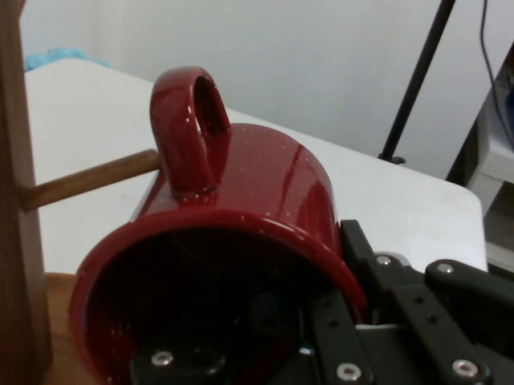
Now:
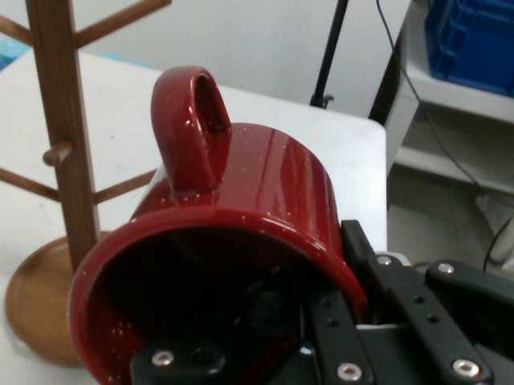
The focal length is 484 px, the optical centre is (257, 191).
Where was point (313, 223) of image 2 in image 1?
moved
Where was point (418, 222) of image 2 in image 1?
hidden
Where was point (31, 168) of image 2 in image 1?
hidden
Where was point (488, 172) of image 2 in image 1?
out of view
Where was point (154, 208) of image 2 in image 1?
on the gripper
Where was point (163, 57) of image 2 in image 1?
hidden
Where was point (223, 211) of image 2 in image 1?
moved
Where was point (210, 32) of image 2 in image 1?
[265, 81]
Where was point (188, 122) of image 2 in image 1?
moved
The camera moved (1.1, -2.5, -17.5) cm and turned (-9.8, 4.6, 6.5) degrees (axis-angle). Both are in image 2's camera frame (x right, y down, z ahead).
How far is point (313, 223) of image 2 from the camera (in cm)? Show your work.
Same point in image 1: it moved, so can't triangulate
Depth ≈ 14.1 cm
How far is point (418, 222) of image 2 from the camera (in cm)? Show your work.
Same point in image 1: hidden, so can't triangulate
Depth ≈ 168.1 cm
